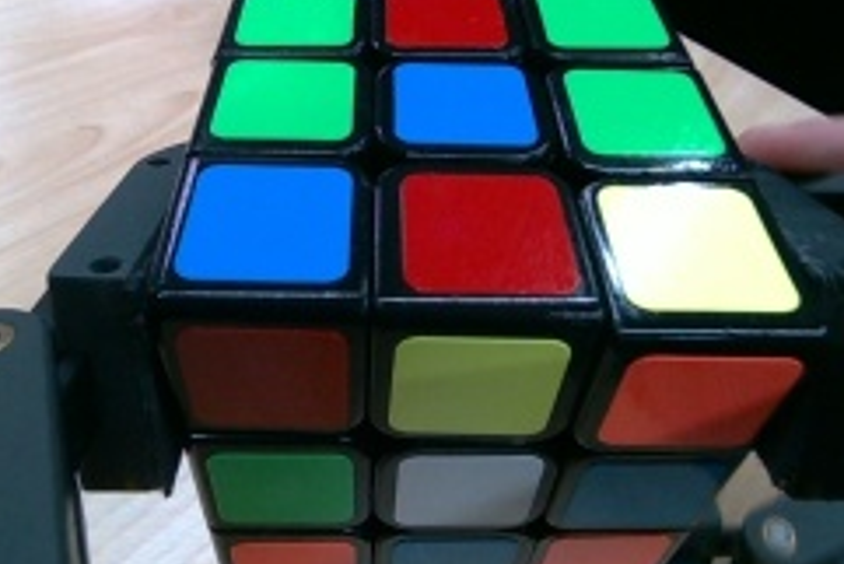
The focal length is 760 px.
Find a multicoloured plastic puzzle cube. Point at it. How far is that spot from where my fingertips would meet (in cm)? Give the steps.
Where the fingertips would meet: pixel (431, 195), depth ≈ 11.2 cm
Multicoloured plastic puzzle cube: pixel (485, 324), depth ≈ 6.9 cm
Ahead = object depth - fingertip depth = 6.9 - 11.2 = -4.3 cm
Right of the fingertips ≈ 0.1 cm
Down from the fingertips ≈ 1.1 cm
Distance = √(ahead² + right² + down²) = √((-4.3)² + 0.1² + 1.1²) = 4.4 cm
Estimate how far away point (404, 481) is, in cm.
8.4
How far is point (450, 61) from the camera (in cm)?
9.6
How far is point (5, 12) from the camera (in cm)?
35.3
